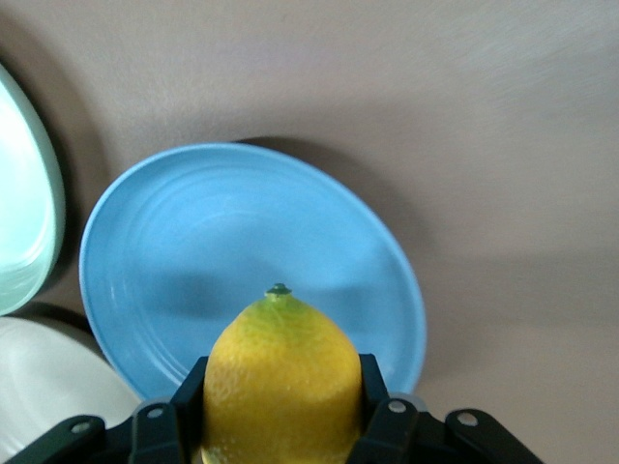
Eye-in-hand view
1. Less than 10cm from the camera: is that where the blue plate @ column 192, row 242 is? Don't guess: give "N/A" if it isn't shown.
Nope.
2. Out of the spot at column 159, row 188 and the lemon @ column 280, row 372, which one is the farther away? Don't guess: give "N/A" if it isn't shown.
The spot at column 159, row 188.
3. Let me check the distance from the spot at column 251, row 72 to the spot at column 177, row 395.
Roughly 15.0cm.
